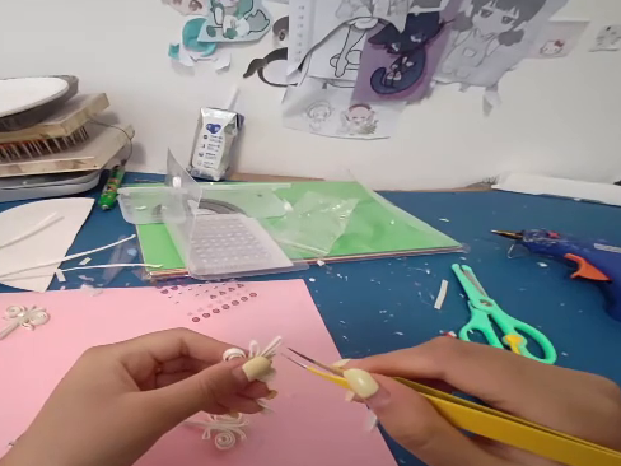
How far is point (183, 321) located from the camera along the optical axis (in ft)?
0.889

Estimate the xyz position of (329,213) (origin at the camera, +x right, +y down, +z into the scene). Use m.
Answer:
(0.016, -0.023, 0.406)

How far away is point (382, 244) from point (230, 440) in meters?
0.266

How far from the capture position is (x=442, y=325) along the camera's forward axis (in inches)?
12.86

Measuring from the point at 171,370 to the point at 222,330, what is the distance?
3.93 inches

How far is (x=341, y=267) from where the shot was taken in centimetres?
37.0

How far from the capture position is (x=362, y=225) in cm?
42.8

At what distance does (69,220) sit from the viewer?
0.359 metres

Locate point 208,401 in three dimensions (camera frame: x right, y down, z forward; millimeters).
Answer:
(-38, 86, 140)

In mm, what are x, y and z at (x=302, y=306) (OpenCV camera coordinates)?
(-6, 76, 311)

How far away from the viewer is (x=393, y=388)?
0.434 feet

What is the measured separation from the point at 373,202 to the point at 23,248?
0.370 metres

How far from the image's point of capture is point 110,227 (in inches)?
14.36

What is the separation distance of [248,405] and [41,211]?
340 mm

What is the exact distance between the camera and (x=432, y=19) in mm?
502

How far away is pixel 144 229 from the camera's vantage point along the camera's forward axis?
357mm

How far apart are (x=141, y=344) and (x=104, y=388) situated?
29mm
